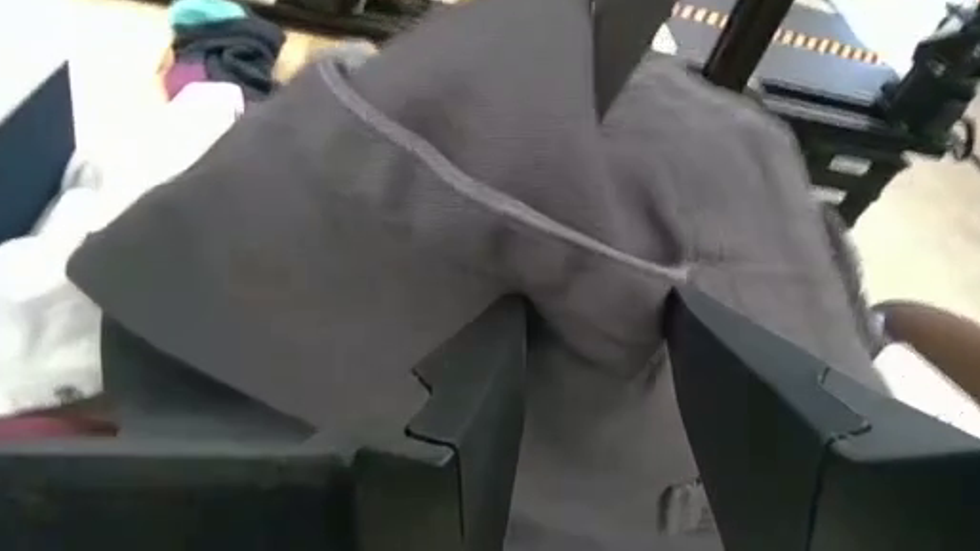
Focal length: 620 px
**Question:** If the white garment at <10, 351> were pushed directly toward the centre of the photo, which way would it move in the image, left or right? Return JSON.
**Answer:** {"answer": "right"}

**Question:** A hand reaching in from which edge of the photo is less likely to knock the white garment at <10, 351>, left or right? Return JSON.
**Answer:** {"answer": "right"}

